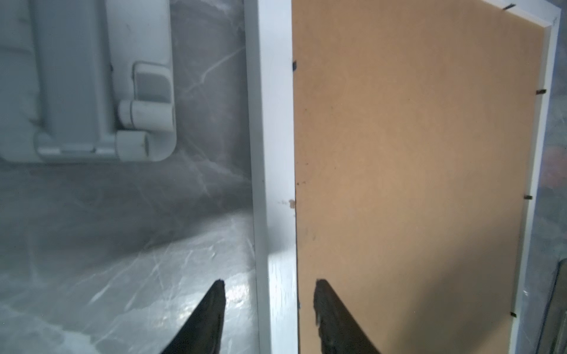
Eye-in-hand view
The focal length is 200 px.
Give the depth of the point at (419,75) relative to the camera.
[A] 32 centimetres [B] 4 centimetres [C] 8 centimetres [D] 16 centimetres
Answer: [D] 16 centimetres
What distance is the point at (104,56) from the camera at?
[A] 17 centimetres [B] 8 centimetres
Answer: [B] 8 centimetres
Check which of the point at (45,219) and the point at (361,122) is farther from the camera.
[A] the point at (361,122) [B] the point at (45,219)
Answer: [A] the point at (361,122)
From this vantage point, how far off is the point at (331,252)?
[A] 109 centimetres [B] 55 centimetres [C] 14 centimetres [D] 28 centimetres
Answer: [C] 14 centimetres
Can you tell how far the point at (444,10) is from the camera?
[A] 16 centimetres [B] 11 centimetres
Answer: [A] 16 centimetres
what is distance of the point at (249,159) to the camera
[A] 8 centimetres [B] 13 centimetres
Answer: [B] 13 centimetres
